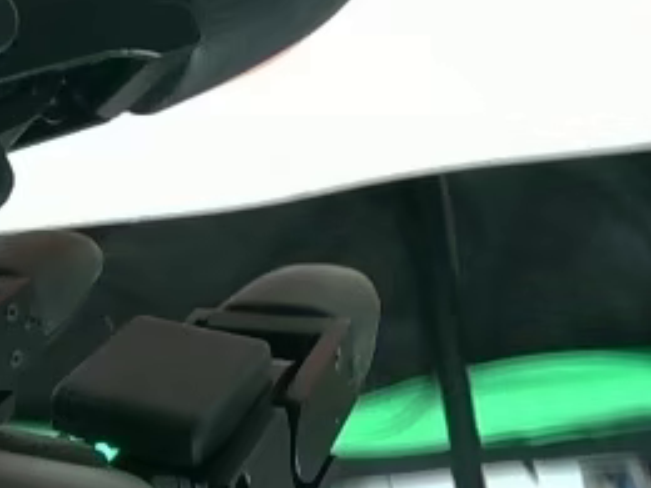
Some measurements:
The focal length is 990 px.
Give me the direct distance from the spot at (28, 118) to the spot at (406, 276).
a. 120.8 cm b. 80.2 cm

b.

Can you tell me which is farther away, the spot at (28, 118) or the spot at (426, 339)?
a. the spot at (28, 118) b. the spot at (426, 339)

b.

What's the camera depth reading for the spot at (406, 276)?
a. 219.5 cm b. 139.1 cm c. 88.2 cm

c.

How far does the spot at (194, 486) lie from the point of view of this shot?
a. 11.0 cm b. 53.0 cm c. 24.2 cm d. 116.1 cm

a.

Estimate depth: the spot at (118, 96).
a. 18.3 cm b. 9.6 cm c. 66.6 cm d. 34.9 cm

b.

Has the spot at (599, 196) got more than 40 cm of space between it and the camera?
a. Yes b. No

a.

